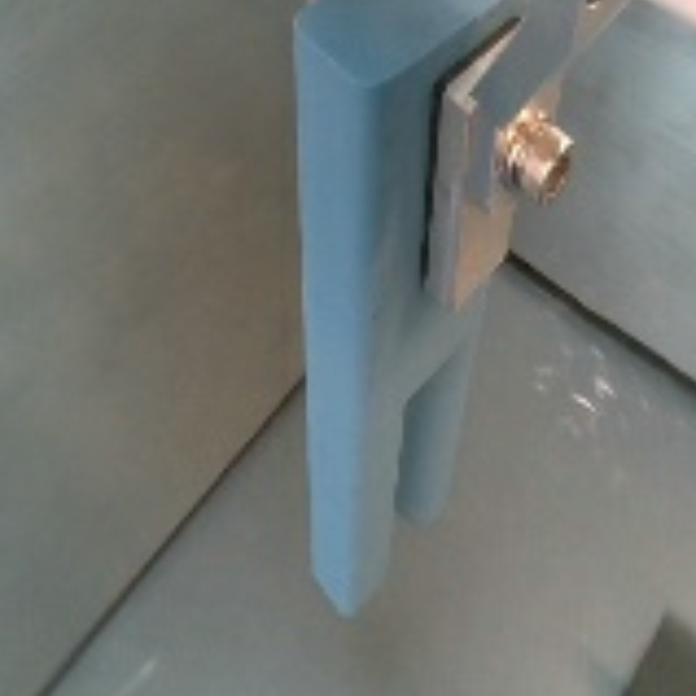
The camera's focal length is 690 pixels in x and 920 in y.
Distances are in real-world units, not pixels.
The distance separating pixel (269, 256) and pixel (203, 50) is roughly 9 centimetres.
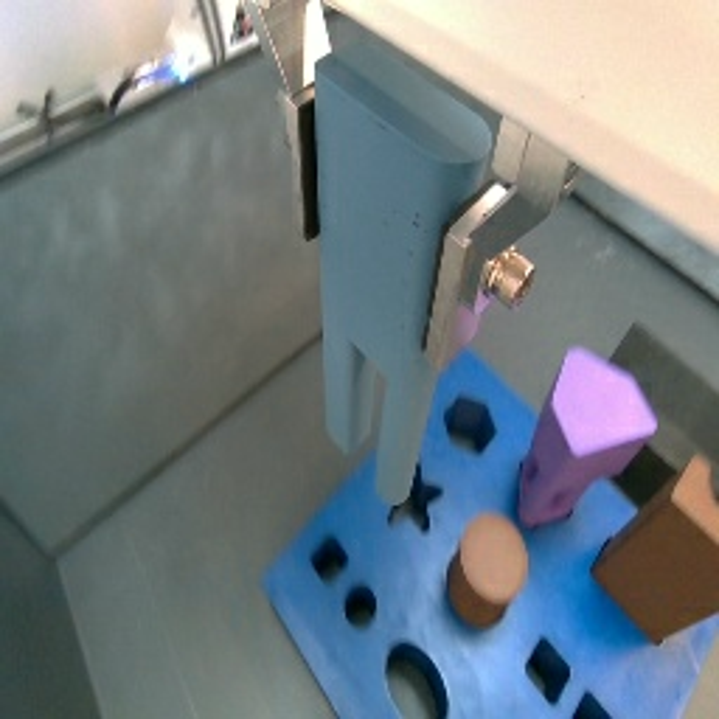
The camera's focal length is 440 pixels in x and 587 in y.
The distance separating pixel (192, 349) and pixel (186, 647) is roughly 19 centimetres.
